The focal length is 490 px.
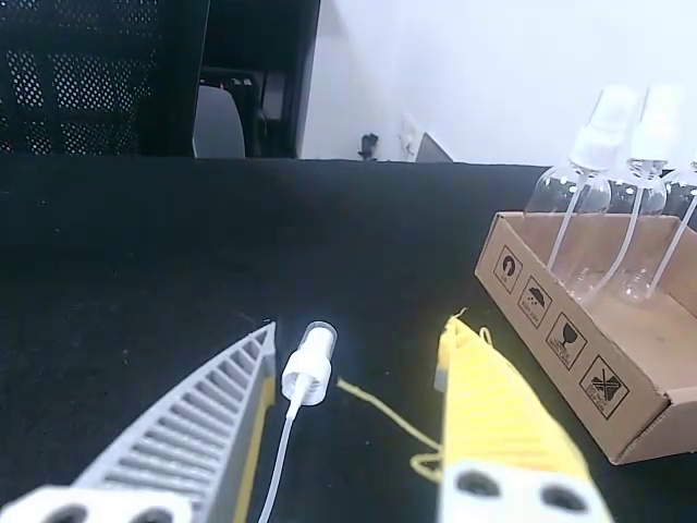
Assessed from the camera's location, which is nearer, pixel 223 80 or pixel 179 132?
pixel 179 132

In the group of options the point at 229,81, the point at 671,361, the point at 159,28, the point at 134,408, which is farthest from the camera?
the point at 229,81

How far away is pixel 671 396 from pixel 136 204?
35.2 cm

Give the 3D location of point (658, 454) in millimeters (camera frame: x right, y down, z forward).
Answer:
(161, 100, 248)

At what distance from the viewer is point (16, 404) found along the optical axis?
0.231 metres

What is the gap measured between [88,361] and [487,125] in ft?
3.873

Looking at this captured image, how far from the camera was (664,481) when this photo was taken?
0.245 metres

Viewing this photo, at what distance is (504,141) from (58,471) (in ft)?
3.810

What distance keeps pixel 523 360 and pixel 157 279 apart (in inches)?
9.13

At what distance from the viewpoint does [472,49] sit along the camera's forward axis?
4.353 feet

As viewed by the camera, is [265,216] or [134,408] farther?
[265,216]

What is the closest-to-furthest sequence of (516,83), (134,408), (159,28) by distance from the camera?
(134,408), (159,28), (516,83)

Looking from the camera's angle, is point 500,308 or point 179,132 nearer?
point 500,308

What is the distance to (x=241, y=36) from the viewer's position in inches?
73.80

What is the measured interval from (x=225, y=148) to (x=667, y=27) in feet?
2.333

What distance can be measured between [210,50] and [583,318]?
6.363 feet

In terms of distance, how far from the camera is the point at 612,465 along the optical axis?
248 millimetres

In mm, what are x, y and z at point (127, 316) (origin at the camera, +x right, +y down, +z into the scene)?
(-120, 35, 285)

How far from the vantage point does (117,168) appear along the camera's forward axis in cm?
41.4

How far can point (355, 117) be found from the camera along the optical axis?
199.8 cm

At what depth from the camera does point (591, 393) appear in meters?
0.255

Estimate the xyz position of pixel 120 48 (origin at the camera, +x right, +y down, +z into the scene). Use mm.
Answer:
(-220, -211, 507)

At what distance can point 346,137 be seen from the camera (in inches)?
80.72
